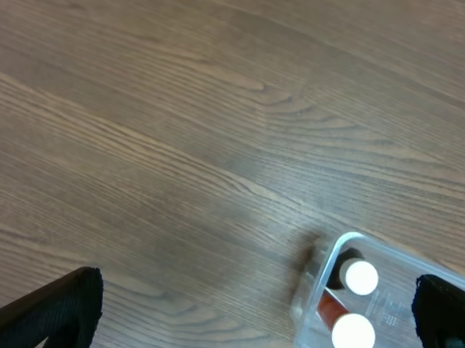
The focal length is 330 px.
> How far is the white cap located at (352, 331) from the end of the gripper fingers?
about 20.5 cm
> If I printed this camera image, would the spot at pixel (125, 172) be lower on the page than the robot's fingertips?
no
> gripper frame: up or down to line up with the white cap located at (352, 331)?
down
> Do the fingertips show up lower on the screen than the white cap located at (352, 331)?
no
